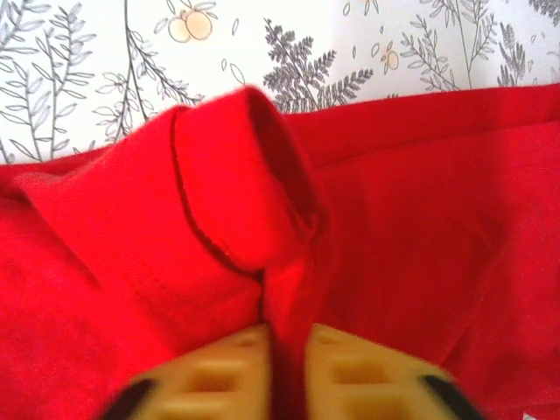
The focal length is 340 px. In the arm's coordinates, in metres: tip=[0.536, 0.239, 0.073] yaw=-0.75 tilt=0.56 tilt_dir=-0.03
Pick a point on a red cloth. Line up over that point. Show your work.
Red cloth: at (395, 222)
Where the gripper would land: (286, 339)
Gap right in the picture ≈ 0.070 m
Gap up in the picture ≈ 0.024 m
Picture right, in the arm's axes = (cos(yaw), sin(yaw)) = (cos(-0.75), sin(-0.75)) = (0.732, -0.682)
Picture up, in the arm's axes = (-sin(yaw), cos(yaw)) = (0.682, 0.732)
Move = gap right · picture right + gap up · picture up = 0.070 · (0.732, -0.682) + 0.024 · (0.682, 0.732) = (0.068, -0.030) m
New position = tip + move = (0.536, 0.239) + (0.068, -0.030) = (0.604, 0.209) m
Length of the move = √(0.068² + (-0.030)²) = 0.074 m
Lined up before the move (within 0.02 m)? 0.074 ≥ 0.02, so no
